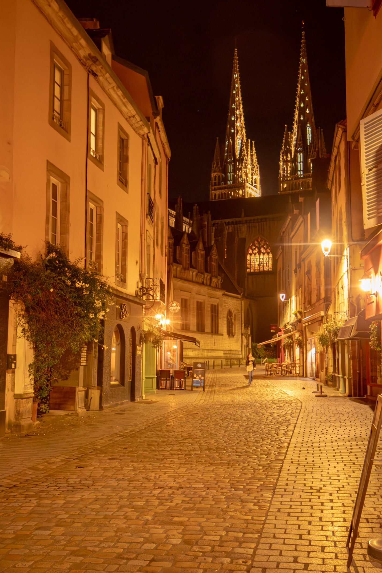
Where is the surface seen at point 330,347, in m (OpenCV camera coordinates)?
(5.89, 2.57, 24.56)

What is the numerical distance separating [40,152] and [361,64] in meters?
6.87

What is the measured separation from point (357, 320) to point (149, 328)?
25.4 feet

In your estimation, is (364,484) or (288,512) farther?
(288,512)

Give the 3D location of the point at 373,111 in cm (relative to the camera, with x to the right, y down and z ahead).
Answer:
(271, -261, 866)

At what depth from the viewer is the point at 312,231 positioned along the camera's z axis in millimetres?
32530

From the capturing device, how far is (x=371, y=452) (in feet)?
14.7

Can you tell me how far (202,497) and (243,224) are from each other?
73.5 metres

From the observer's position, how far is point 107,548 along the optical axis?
4742 millimetres

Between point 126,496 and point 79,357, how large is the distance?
8.47 m

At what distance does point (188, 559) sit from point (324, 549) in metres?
1.11

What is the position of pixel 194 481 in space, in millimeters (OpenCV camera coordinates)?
(45, 2437, 7300)

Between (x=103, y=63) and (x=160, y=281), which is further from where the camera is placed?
(x=160, y=281)

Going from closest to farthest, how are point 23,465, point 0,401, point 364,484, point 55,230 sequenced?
1. point 364,484
2. point 23,465
3. point 0,401
4. point 55,230

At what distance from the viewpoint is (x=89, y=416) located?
14.5 m

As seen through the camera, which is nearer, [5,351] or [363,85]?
[363,85]

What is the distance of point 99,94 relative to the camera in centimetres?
1662

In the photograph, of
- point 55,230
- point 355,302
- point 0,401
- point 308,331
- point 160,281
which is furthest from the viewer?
point 308,331

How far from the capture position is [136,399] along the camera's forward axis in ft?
62.8

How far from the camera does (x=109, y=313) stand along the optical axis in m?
16.7

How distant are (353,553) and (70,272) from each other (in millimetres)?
9318

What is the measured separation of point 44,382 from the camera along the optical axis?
475 inches

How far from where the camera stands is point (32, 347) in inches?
470
